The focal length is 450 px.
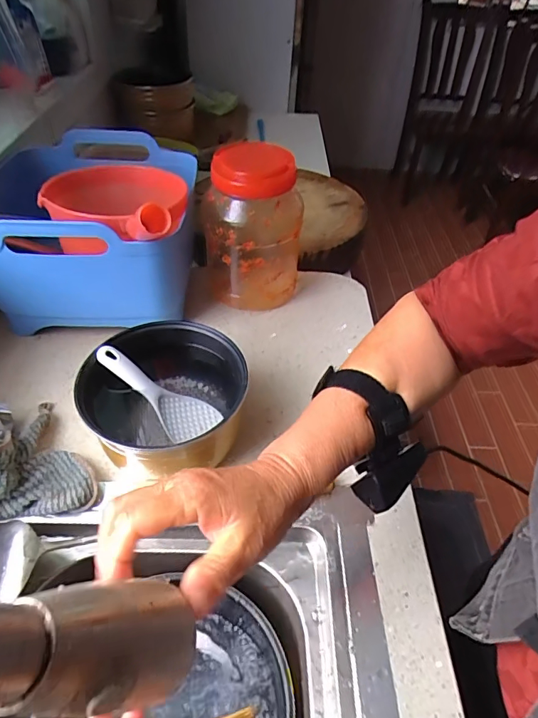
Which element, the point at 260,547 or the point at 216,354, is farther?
the point at 216,354

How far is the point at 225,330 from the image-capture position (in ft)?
2.363

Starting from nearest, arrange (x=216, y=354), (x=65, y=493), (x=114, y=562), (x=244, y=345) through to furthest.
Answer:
(x=114, y=562) < (x=65, y=493) < (x=216, y=354) < (x=244, y=345)

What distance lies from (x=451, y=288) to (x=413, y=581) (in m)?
0.298

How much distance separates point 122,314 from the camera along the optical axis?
0.653 m

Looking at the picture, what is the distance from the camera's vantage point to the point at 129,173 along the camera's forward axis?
0.707 m

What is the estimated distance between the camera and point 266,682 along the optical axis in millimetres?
512

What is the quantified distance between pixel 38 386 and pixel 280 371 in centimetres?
33.6

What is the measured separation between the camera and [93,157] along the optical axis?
0.803 meters

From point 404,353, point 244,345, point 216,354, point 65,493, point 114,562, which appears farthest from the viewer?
point 244,345

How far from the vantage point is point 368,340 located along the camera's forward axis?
0.386 metres

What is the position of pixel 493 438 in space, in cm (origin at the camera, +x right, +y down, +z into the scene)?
(77.0, 27.2, 155.7)

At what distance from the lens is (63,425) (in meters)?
0.577

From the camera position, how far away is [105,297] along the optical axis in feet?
2.042

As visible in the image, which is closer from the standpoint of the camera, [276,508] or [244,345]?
[276,508]

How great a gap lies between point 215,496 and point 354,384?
14.6cm

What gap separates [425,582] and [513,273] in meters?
0.323

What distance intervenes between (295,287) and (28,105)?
677 millimetres

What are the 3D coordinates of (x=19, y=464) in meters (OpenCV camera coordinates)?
(-0.278, 0.118, 0.507)

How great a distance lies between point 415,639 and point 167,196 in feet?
2.227

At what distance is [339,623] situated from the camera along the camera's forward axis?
0.428 m

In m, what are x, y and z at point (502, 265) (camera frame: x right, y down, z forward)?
(0.164, -0.065, 0.318)

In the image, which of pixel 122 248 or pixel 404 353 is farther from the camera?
pixel 122 248
